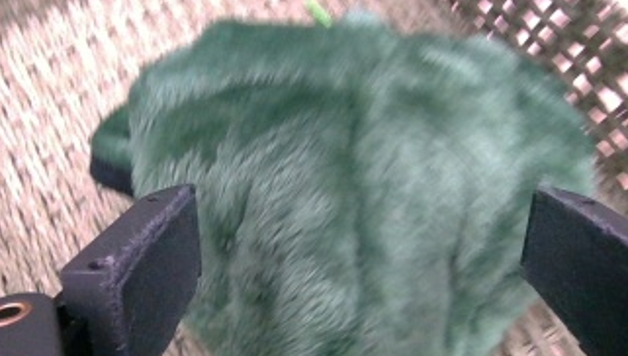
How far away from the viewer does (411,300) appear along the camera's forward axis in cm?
13.9

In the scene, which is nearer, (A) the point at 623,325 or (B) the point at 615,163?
(A) the point at 623,325

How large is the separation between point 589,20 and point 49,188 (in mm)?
226

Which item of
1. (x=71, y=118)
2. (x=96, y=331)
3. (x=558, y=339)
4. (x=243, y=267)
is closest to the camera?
(x=96, y=331)

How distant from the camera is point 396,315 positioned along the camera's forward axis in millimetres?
137

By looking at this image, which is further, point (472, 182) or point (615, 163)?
point (615, 163)

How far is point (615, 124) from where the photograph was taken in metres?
0.162

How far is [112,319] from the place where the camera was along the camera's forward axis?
0.064 meters

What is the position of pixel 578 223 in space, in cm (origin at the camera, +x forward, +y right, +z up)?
(7.9, 5.1, -0.9)

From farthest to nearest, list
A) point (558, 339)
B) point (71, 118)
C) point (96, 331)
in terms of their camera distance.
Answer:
point (71, 118) > point (558, 339) > point (96, 331)

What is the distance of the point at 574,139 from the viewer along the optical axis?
0.166m

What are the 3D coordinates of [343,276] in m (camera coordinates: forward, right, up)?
(0.136, 0.009, -0.032)

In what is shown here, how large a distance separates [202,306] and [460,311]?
0.306ft

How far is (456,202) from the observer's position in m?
0.147

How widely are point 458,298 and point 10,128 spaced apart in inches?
8.29

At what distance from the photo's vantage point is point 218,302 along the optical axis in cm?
14.9

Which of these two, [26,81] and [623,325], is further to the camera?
[26,81]

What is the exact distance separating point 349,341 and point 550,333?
91 mm

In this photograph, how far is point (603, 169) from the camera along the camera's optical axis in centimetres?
18.0

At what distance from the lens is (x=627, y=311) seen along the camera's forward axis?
0.222 ft

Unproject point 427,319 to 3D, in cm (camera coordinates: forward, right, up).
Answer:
(14.1, 3.8, -4.8)

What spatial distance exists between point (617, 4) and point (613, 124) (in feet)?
0.156

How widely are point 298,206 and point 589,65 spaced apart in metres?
0.123
